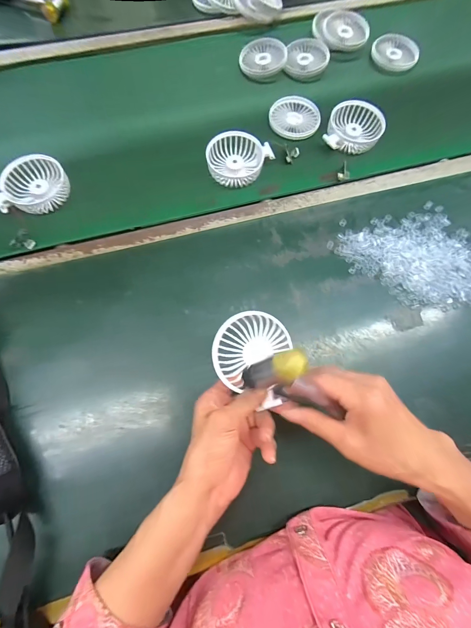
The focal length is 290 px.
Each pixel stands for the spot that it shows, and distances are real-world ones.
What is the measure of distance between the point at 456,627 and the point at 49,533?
382 mm

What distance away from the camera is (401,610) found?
0.208 m

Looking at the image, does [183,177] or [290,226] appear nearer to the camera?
[290,226]

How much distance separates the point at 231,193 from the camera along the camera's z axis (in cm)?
45.7

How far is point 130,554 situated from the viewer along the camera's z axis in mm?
246

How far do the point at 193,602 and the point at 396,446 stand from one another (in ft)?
0.821

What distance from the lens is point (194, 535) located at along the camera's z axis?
0.247m

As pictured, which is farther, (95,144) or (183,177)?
(183,177)

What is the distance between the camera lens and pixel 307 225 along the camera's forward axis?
1.426 ft

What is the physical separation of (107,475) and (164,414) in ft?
0.294

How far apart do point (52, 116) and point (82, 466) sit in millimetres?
781

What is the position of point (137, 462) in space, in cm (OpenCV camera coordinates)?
(-11.7, 17.7, 34.0)

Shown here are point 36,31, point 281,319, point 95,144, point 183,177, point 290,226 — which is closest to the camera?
point 281,319

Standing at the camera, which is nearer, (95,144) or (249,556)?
(249,556)

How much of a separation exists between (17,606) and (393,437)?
15.35 inches

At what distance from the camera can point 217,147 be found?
1.511ft

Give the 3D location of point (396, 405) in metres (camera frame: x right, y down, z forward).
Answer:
(0.133, 0.076, 0.237)

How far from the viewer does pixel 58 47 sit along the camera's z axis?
1.761 ft

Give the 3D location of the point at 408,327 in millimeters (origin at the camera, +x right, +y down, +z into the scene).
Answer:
(240, 19, 397)

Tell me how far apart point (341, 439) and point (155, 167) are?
896 mm

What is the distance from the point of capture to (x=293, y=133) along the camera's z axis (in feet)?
1.589

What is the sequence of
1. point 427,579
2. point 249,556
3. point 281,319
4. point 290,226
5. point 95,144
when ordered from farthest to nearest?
point 95,144 > point 290,226 > point 281,319 > point 249,556 > point 427,579

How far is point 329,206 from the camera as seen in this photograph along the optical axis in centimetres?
44.6
